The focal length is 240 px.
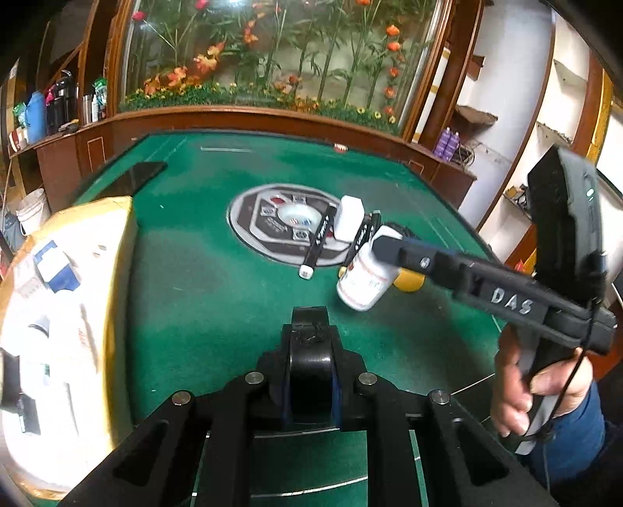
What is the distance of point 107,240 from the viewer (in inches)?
7.71

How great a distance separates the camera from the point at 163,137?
489 millimetres

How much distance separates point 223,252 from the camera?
0.805ft

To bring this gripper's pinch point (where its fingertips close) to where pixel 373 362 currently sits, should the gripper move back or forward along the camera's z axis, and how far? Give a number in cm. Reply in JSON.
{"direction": "forward", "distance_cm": 6.1}

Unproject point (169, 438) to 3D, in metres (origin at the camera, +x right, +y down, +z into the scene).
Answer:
(-0.038, 0.047, 0.045)

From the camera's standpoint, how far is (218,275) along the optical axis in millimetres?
222

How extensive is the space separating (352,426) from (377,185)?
0.503 metres

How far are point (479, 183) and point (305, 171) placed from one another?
5.222 ft

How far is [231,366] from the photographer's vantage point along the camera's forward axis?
0.164 m

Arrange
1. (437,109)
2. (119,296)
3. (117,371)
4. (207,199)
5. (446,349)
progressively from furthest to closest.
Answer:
(437,109), (207,199), (446,349), (119,296), (117,371)

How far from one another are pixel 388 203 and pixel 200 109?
1092mm

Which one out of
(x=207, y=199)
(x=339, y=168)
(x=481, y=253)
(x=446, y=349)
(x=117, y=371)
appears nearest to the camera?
(x=117, y=371)

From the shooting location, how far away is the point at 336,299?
0.235m

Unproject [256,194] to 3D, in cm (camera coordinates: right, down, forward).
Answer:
(-7.8, -11.4, 34.4)

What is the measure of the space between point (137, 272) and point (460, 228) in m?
0.584

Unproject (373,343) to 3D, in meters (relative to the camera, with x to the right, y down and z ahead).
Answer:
(0.061, 0.068, 0.206)

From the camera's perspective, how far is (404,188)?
0.527 meters

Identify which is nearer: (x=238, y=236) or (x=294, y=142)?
(x=238, y=236)

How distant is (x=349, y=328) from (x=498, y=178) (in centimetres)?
172.0

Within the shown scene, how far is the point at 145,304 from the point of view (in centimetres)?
17.7

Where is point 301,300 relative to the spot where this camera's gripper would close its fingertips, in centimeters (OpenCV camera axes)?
(-0.6, -0.5, 9.4)

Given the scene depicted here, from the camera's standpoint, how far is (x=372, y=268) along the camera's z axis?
171 mm

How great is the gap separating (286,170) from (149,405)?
0.430m

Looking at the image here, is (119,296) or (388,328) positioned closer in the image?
(119,296)

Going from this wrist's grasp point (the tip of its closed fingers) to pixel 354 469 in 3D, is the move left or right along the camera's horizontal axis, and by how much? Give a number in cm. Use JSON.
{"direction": "right", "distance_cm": 3.3}

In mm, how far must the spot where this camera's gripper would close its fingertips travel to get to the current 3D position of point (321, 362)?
44

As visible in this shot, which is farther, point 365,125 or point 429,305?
point 365,125
